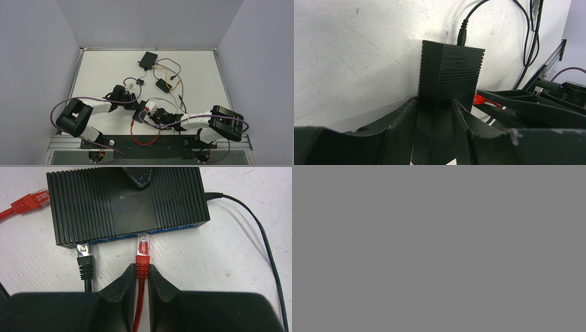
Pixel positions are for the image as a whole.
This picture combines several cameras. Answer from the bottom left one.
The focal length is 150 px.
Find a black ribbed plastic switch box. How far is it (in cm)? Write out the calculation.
Position in the image: (127, 205)
Endpoints: (52, 211), (203, 188)
Apparent span = √((203 − 52)² + (211 − 188)²) = 153 px
Real span ≈ 13.8 cm
Distance = focal length × real span / apparent span = 150 × 13.8 / 153 = 13.5 cm
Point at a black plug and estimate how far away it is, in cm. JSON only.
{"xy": [84, 257], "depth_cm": 13.6}
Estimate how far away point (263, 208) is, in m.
0.174
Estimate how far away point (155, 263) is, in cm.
15.8
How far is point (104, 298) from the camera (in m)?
0.040
